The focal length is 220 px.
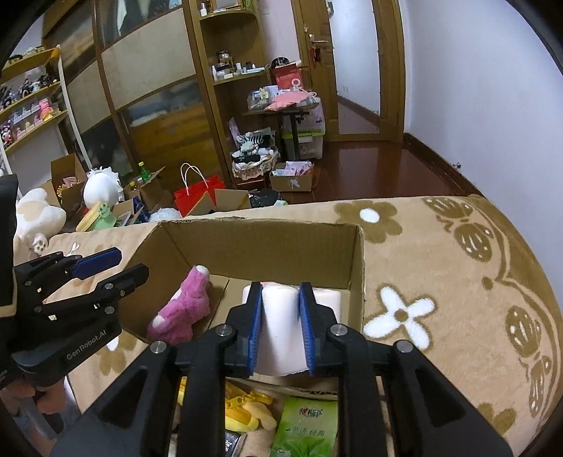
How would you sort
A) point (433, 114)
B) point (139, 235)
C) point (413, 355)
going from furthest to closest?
1. point (433, 114)
2. point (139, 235)
3. point (413, 355)

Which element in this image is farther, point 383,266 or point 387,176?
point 387,176

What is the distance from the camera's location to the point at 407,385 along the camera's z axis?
47 mm

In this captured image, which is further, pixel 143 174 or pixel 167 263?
pixel 143 174

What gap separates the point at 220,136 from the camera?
115.0cm

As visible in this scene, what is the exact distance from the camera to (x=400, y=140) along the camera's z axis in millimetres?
1719

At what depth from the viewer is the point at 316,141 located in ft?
4.589

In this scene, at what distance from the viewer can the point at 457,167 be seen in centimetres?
108.1

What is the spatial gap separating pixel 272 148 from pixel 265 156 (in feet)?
0.415

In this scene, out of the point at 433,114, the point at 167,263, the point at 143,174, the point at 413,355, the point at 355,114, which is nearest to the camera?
the point at 413,355

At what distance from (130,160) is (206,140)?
603 millimetres

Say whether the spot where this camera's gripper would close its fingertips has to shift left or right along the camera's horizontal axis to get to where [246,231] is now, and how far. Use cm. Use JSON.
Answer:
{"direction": "left", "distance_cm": 3.7}

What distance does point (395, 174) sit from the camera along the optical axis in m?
1.337

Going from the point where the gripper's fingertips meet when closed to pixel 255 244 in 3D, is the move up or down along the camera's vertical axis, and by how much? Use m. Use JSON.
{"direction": "up", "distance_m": 0.024}

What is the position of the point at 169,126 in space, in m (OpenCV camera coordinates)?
(-0.732, -0.704, 1.167)

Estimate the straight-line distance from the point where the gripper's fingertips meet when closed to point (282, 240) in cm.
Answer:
9.7

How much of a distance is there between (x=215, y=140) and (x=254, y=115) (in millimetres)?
336

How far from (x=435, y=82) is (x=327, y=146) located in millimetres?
1119

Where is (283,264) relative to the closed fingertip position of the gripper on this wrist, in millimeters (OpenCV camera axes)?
(2, -1, 119)

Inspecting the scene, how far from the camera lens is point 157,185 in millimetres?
1090

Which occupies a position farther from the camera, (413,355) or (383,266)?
(383,266)

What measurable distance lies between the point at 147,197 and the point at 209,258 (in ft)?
3.222

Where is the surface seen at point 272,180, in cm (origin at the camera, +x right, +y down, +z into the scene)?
(-4.4, -29.5, 118.8)

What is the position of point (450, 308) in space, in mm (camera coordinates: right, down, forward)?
(210, 93, 197)

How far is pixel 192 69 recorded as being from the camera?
0.865 metres

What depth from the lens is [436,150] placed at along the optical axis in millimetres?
1301

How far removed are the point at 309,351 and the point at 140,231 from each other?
1.664 feet
